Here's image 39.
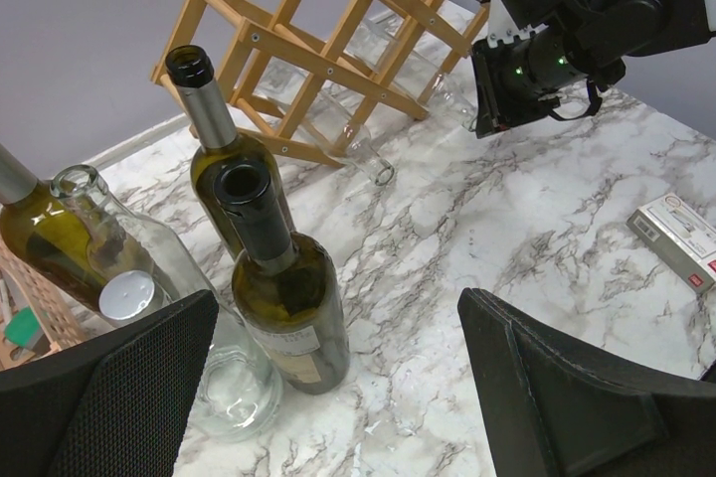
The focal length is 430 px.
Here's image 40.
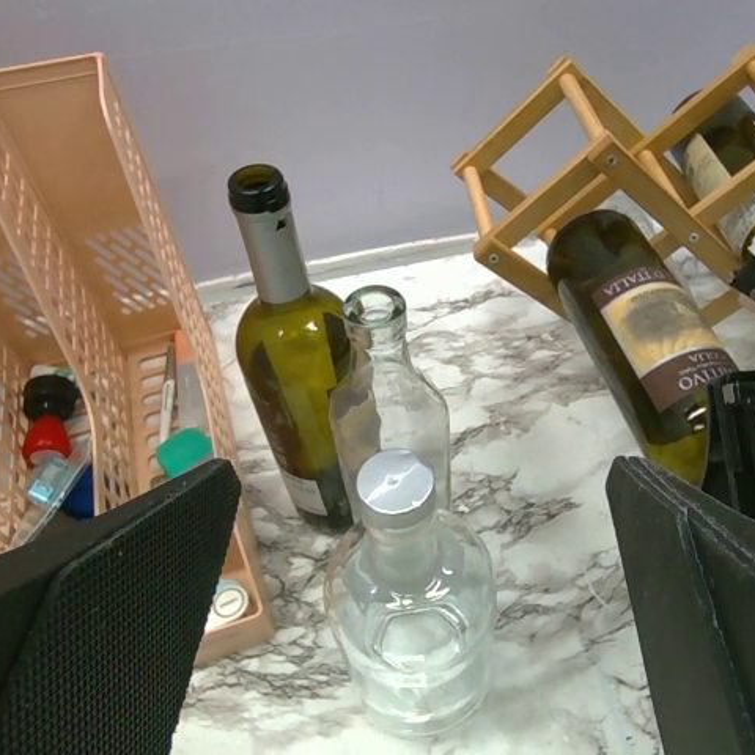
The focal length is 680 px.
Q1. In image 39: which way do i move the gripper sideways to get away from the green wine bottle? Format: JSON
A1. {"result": "right"}

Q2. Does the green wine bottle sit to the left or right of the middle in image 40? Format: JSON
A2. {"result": "right"}

